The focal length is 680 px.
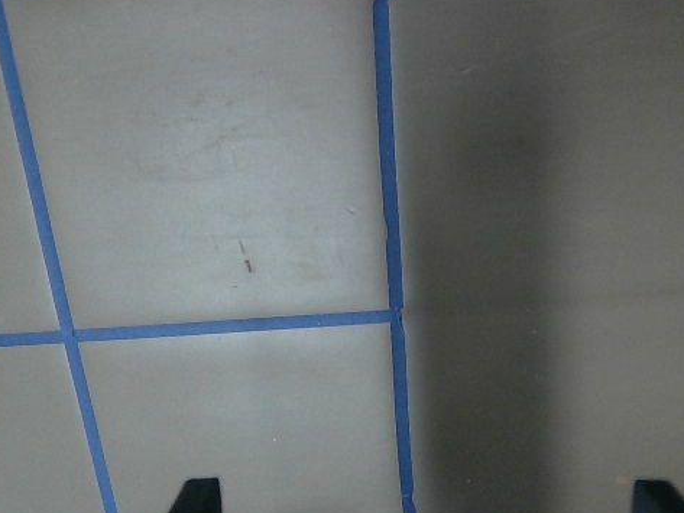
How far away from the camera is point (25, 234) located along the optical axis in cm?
47.6

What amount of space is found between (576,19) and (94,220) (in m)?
0.34

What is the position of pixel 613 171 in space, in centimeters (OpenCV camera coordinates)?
(17.8, -5.6, 43.9)

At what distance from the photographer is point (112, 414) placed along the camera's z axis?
0.52m

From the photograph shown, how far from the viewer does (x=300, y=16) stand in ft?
1.38

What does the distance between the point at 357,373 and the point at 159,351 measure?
146mm

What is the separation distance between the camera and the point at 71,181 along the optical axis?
1.514 feet

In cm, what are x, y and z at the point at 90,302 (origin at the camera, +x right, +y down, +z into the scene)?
(-18.0, 3.3, 49.0)

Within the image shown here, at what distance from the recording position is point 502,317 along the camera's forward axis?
18.71 inches

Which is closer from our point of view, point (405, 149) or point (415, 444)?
point (405, 149)

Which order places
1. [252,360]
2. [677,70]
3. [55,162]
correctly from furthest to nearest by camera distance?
[252,360] > [55,162] > [677,70]

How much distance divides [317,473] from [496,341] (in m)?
0.17

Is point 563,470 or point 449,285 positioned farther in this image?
point 563,470

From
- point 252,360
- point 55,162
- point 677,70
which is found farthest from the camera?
point 252,360

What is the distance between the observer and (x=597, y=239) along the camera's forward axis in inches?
17.86

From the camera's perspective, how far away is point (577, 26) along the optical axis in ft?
1.35

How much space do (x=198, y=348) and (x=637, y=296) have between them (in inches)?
12.38

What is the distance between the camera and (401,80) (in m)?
0.43

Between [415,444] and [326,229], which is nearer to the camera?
[326,229]

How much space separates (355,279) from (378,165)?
0.08 m

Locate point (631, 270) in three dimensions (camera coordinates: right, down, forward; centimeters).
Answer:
(19.9, 1.0, 45.9)

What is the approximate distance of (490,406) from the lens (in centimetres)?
49.8

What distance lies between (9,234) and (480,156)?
0.33 metres
